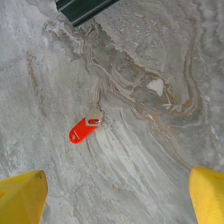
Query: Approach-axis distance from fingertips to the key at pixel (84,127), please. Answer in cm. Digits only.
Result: 14.4
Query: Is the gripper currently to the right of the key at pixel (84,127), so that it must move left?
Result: Yes
